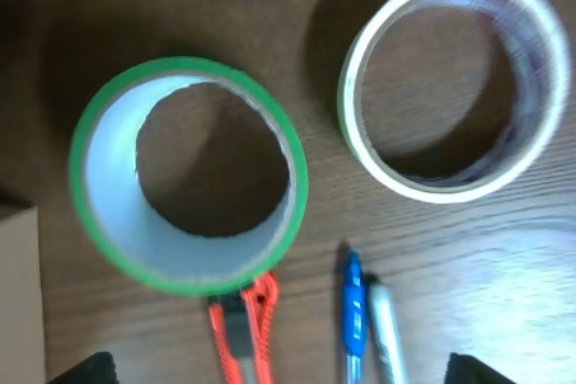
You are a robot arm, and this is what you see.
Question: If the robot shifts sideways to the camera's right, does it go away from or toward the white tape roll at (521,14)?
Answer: toward

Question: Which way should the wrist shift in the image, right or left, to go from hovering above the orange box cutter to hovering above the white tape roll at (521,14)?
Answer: right

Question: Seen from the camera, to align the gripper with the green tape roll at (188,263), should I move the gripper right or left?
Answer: left

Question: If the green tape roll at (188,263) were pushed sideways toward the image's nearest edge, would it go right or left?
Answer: left

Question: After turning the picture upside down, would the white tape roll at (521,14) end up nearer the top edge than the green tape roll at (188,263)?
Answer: no

